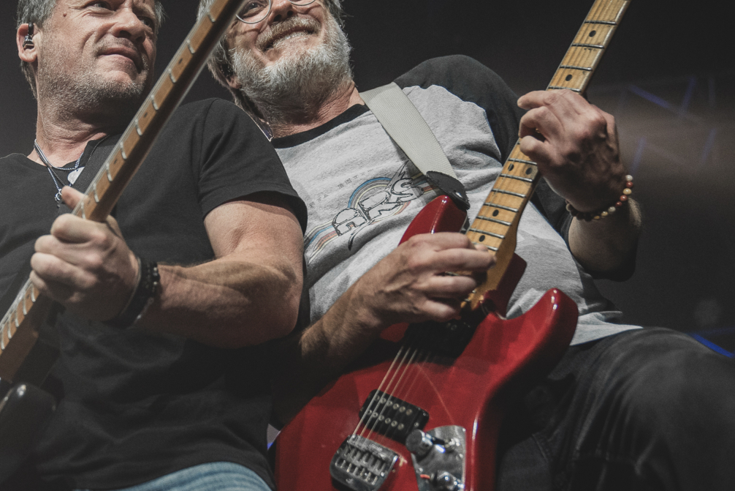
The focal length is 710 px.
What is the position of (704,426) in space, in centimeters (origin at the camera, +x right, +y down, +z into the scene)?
(62, 34, 138)

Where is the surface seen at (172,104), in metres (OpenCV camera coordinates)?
(-0.36, -0.26, 1.29)

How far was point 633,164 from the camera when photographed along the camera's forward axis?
737cm

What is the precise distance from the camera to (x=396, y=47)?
645cm

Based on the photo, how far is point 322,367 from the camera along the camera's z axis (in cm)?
188

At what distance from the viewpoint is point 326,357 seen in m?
1.86

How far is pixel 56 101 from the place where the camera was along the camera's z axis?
237 centimetres

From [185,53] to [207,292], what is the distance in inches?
18.7

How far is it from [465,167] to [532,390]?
0.79 metres

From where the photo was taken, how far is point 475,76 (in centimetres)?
260

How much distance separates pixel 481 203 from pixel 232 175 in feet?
2.49

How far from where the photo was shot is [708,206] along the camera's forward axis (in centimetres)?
716

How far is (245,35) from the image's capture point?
2819mm

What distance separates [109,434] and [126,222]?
566mm

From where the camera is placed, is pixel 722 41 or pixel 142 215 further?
pixel 722 41

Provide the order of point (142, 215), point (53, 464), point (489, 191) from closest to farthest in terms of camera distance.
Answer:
point (53, 464) → point (142, 215) → point (489, 191)

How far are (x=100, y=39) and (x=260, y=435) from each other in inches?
60.0

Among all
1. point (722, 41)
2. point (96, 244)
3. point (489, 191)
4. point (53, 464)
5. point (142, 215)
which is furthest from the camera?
point (722, 41)

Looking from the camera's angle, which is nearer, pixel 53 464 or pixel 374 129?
pixel 53 464

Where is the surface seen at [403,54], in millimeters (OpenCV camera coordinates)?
(303, -1690, 6466)

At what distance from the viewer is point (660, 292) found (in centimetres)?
719

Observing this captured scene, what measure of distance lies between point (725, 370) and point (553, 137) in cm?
64
